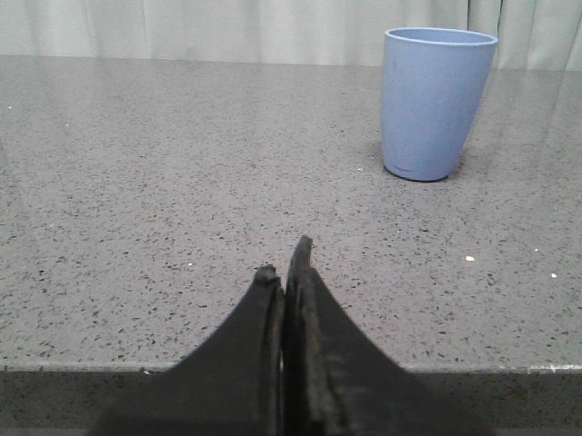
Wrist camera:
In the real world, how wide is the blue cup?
Side to side, the width of the blue cup is about 7.0 cm.
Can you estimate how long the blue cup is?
Measured end to end, the blue cup is approximately 12.1 cm.
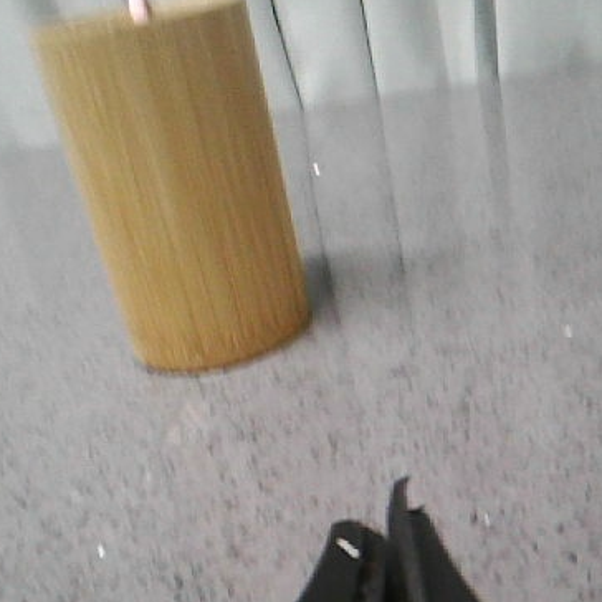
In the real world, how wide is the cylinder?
Side to side, the width of the cylinder is about 7.5 cm.
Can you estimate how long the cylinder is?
Measured end to end, the cylinder is approximately 12.9 cm.
